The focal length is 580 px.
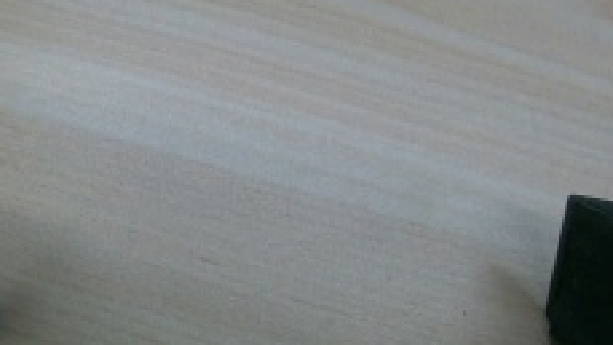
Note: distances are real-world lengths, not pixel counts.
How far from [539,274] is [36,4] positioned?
0.12 meters

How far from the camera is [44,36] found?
11.9 centimetres

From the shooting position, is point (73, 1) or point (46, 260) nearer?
point (46, 260)

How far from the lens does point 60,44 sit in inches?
4.68

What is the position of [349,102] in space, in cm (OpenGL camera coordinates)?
(0.8, 1.4, -12.2)

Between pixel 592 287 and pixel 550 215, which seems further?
pixel 550 215

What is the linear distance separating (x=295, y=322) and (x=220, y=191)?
2.8cm

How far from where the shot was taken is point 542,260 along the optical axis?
11.2cm

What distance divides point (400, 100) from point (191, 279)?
2.23 inches

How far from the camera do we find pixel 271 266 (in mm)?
104

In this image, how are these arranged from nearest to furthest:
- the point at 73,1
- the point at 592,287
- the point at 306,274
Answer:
the point at 592,287
the point at 306,274
the point at 73,1

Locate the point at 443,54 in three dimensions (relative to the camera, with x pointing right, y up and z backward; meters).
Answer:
(0.029, 0.025, -0.131)

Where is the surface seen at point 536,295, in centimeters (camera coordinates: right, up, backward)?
(4.0, -2.2, -10.9)

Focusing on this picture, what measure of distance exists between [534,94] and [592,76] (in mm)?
15

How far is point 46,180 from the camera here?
0.10 meters

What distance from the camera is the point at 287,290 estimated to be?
4.03 inches

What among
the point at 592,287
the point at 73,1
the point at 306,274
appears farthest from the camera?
the point at 73,1

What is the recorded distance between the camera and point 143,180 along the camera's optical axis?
0.11 meters

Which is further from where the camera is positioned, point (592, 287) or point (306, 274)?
point (306, 274)

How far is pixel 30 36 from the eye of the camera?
0.390 ft

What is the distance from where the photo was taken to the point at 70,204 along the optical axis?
0.10 metres

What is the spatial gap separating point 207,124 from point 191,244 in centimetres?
2.6
